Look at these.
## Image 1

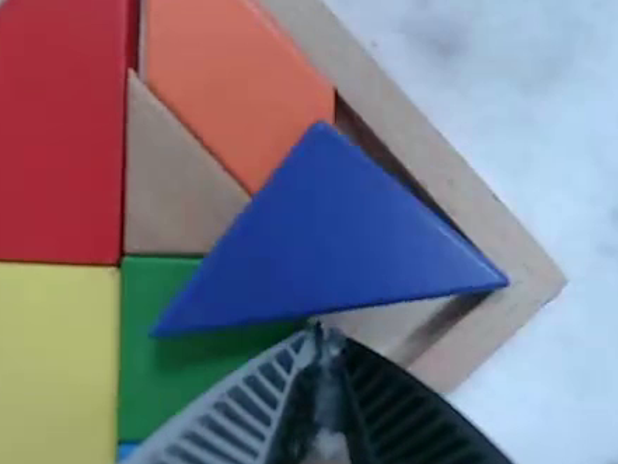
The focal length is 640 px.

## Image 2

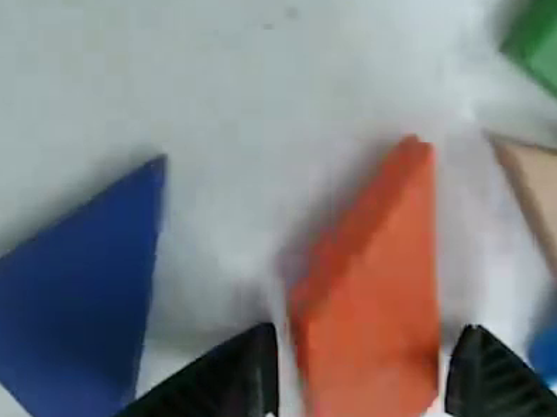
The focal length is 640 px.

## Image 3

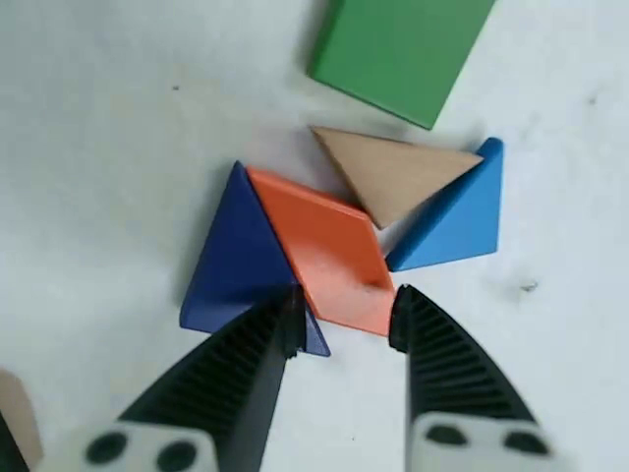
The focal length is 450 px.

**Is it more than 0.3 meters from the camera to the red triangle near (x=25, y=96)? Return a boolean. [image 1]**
False

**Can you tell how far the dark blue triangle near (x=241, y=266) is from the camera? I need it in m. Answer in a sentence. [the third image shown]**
It's roughly 0.122 meters from the lens.

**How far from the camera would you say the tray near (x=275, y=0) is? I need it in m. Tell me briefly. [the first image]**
0.111 meters from the camera.

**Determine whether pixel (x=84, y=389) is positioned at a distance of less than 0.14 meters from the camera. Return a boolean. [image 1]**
True

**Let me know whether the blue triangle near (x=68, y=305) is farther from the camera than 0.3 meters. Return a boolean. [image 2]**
False

